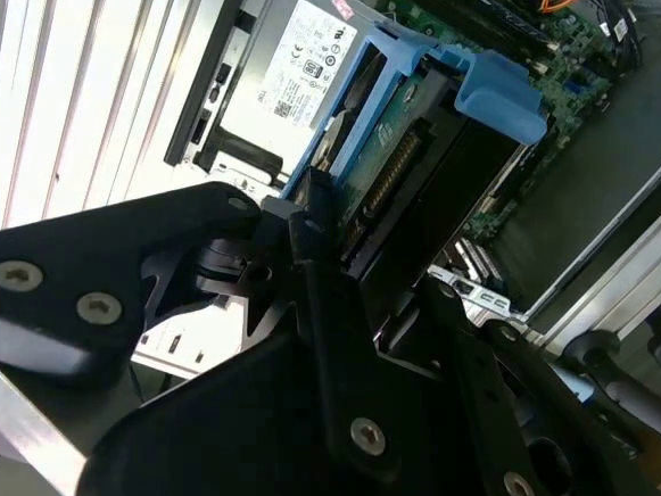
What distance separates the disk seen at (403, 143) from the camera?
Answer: Around 4.4in
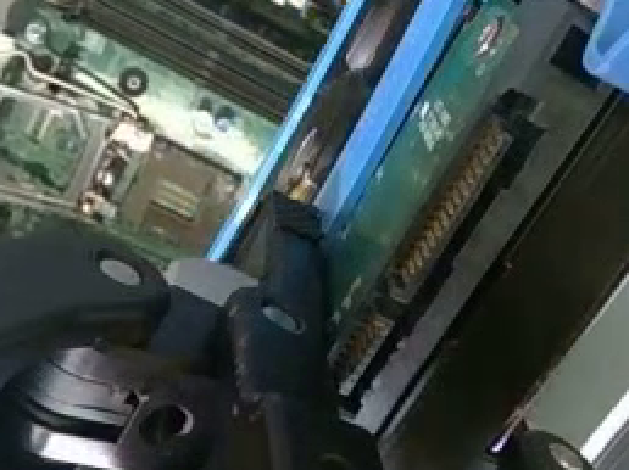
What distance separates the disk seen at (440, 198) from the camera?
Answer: Around 4.5in
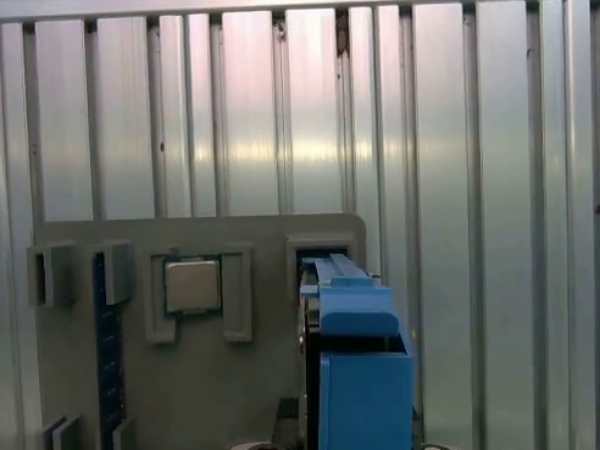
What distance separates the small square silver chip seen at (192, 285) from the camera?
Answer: Around 11.6in
